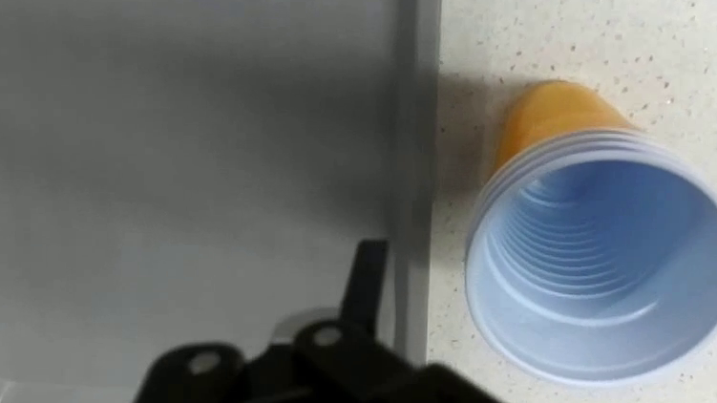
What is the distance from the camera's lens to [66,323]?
437 mm

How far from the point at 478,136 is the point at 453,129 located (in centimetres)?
1.3

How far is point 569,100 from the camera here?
294 millimetres

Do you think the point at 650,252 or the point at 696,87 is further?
the point at 696,87

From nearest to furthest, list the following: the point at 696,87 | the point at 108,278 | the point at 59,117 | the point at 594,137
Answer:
the point at 594,137 → the point at 696,87 → the point at 59,117 → the point at 108,278

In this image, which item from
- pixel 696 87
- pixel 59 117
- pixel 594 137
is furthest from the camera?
pixel 59 117

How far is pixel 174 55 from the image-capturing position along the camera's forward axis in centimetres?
35.7

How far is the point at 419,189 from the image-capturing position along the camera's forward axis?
364mm

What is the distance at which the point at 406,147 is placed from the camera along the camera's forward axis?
1.166 feet

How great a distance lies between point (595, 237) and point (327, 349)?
0.227 meters

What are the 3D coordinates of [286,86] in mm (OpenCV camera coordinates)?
(-34, -57, 354)

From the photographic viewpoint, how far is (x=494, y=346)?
0.246m

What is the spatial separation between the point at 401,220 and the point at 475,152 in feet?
0.179

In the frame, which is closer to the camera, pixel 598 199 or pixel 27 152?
pixel 598 199

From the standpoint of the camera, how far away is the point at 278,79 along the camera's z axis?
353mm

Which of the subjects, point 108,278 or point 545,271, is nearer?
point 545,271

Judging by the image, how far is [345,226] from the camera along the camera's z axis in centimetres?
38.1

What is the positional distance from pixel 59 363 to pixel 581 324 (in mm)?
327

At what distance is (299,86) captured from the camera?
353mm

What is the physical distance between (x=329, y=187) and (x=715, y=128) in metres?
0.198

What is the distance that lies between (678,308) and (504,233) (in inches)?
3.08

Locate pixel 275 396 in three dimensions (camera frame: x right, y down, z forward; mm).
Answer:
(-13, 31, 114)

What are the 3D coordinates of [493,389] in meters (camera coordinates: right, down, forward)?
(0.081, 0.112, 0.413)
